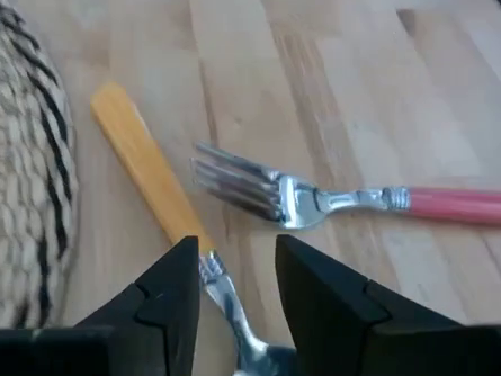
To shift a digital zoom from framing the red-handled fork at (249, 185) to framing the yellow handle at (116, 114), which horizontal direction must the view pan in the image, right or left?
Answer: Left.
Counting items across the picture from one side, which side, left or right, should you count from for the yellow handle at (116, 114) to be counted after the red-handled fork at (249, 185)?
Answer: Right.
